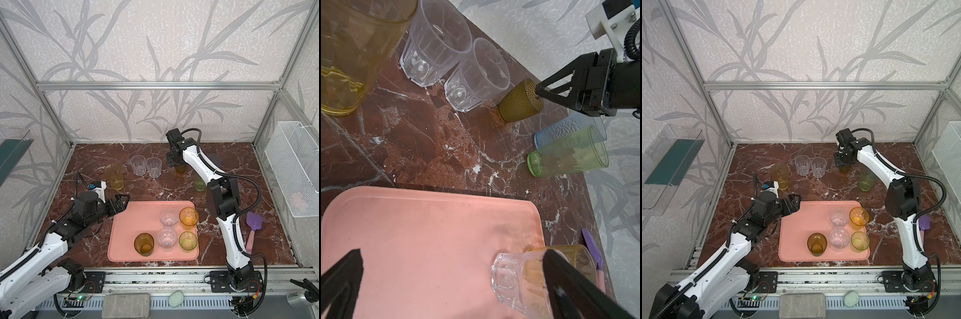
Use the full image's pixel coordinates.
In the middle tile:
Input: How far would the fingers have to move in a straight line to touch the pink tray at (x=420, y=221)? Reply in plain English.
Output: The gap from the gripper tips to the pink tray at (x=420, y=221) is around 146 mm.
